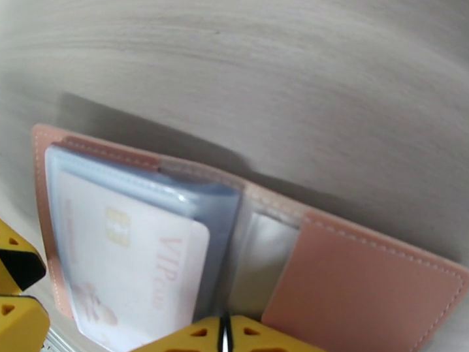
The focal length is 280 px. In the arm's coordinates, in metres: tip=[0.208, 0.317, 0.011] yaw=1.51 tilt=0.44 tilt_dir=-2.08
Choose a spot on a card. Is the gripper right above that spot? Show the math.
Card: pixel (134, 270)
Spot straight below the gripper: (238, 325)
Error right in the picture ≈ -0.027 m
Error up in the picture ≈ 0.027 m
Picture right, in the arm's axes = (cos(yaw), sin(yaw)) = (cos(1.51), sin(1.51)) = (0.061, 0.998)
Picture up, in the arm's axes = (-sin(yaw), cos(yaw)) = (-0.998, 0.061)
Move = error right * picture right + error up * picture up = -0.027 * (0.061, 0.998) + 0.027 * (-0.998, 0.061) = (-0.029, -0.025) m
New position = tip + move = (0.208, 0.317) + (-0.029, -0.025) = (0.179, 0.292) m
Distance to move = sqrt((-0.029)^2 + (-0.025)^2) = 0.038 m
Lined up (within 0.02 m)? 0.038 >= 0.02, so no
